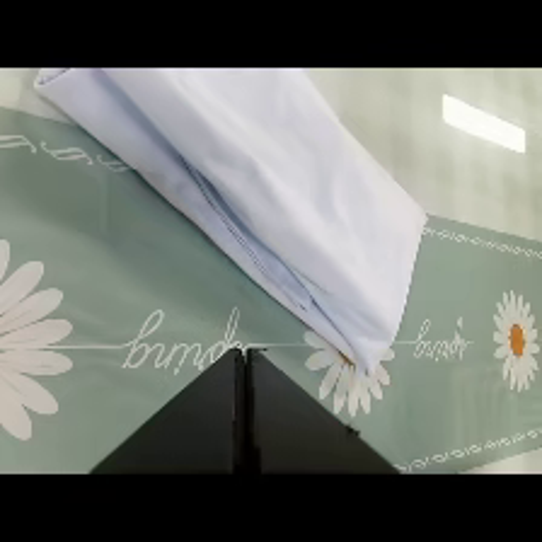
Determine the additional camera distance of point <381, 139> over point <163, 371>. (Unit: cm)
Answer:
Roughly 19.3 cm.
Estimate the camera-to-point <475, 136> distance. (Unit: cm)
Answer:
Roughly 70.0 cm.
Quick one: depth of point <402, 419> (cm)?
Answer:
Roughly 54.0 cm.
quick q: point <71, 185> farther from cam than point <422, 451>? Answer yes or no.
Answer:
No.
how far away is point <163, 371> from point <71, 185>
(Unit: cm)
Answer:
Roughly 12.9 cm.
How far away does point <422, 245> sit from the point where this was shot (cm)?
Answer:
Roughly 59.7 cm.
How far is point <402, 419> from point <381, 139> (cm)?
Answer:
Roughly 27.0 cm.
